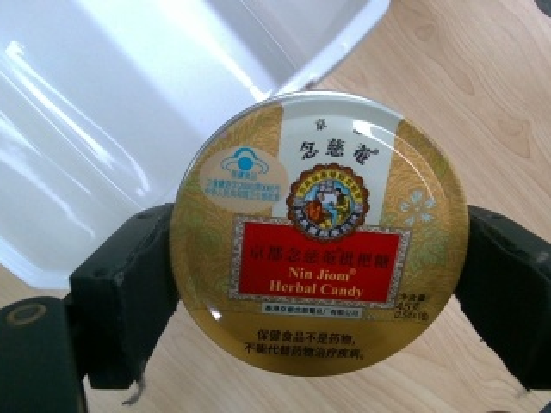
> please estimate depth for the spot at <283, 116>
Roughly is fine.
0.07 metres
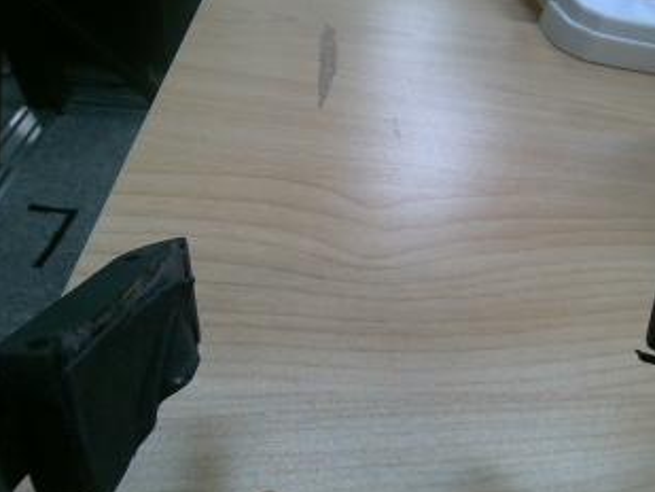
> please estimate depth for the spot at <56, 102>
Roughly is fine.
1.50 metres
